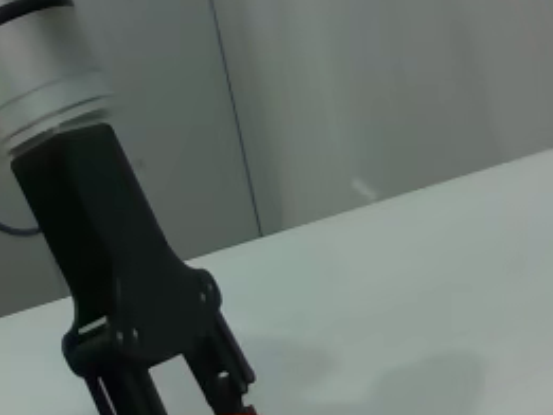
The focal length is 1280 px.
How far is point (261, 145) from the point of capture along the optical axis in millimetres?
2011

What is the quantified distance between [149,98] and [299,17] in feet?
1.761

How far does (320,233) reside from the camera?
33.91 inches

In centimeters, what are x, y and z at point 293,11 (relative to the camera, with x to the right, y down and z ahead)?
(2.1, -24.7, 165.0)

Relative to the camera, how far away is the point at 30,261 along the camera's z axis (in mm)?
2147

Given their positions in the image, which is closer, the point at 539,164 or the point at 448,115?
the point at 539,164

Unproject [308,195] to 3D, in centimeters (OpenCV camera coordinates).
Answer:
(4.5, -1.6, 182.2)

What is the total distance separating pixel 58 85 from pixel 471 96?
31.73 inches

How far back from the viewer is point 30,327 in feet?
2.596

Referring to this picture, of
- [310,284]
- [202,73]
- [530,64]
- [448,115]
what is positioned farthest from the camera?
[202,73]

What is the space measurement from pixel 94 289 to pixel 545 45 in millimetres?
674

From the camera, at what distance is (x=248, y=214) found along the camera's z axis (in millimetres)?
2246

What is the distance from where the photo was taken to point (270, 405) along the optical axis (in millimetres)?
656

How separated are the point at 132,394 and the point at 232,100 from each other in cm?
170.1

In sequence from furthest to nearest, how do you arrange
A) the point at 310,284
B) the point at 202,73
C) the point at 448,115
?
the point at 202,73 > the point at 448,115 > the point at 310,284

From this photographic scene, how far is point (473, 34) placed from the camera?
1162 mm

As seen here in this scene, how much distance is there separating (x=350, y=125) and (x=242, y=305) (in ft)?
2.658

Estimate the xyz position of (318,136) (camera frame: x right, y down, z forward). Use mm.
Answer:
(55, -93, 1695)

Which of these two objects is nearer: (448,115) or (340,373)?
(340,373)

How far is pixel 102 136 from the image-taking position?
0.451m

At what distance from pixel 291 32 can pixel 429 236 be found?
2.939 feet

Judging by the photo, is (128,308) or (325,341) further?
(325,341)

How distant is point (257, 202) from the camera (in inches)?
85.51
